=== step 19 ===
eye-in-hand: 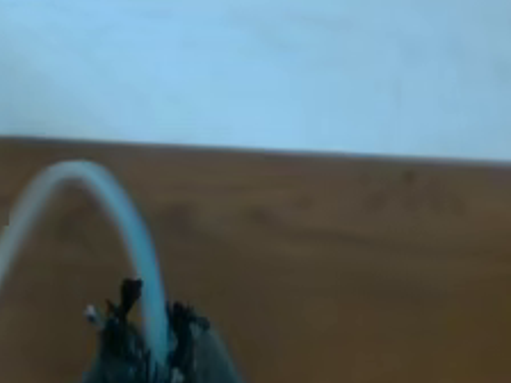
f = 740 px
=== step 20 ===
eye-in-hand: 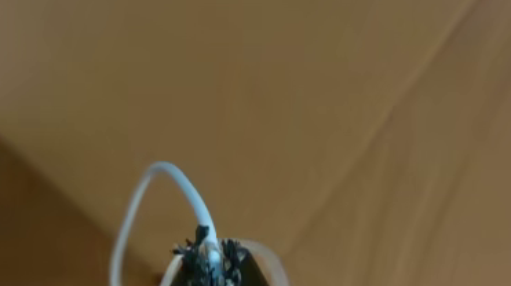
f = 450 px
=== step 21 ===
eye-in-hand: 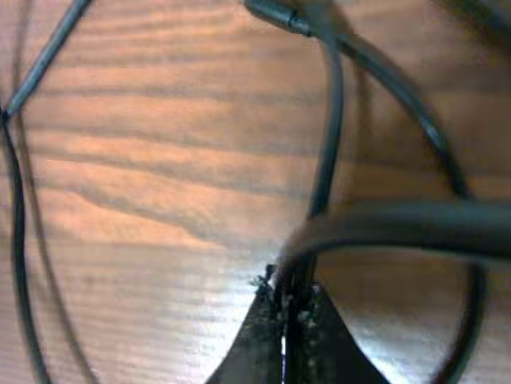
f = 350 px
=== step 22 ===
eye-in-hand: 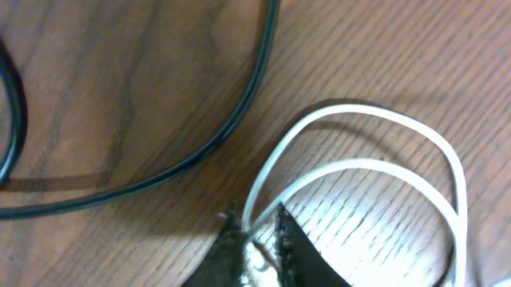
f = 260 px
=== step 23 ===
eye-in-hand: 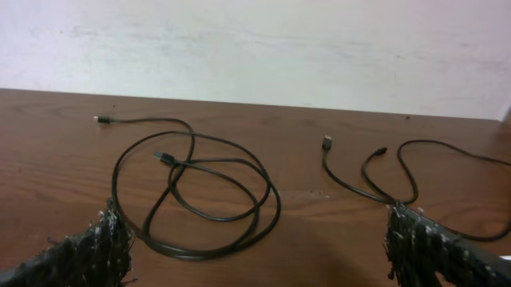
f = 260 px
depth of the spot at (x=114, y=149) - 0.430 m
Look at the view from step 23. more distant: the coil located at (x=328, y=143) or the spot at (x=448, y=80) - the spot at (x=448, y=80)
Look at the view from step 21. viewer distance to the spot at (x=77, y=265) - 0.150 m
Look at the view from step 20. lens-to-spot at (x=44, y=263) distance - 0.454 m
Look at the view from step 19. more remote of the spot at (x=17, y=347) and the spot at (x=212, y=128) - the spot at (x=212, y=128)
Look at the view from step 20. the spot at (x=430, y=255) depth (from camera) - 0.327 m
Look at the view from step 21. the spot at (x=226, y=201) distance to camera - 0.127 m
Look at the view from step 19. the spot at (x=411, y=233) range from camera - 0.690 m
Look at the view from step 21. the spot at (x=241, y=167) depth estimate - 0.126 m
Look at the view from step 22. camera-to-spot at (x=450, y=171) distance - 0.112 m
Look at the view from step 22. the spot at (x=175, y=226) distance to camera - 0.108 m
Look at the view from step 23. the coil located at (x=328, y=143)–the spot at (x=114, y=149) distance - 0.368 m
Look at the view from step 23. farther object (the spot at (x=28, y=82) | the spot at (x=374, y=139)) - the spot at (x=28, y=82)
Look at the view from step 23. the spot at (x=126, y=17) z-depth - 0.528 m
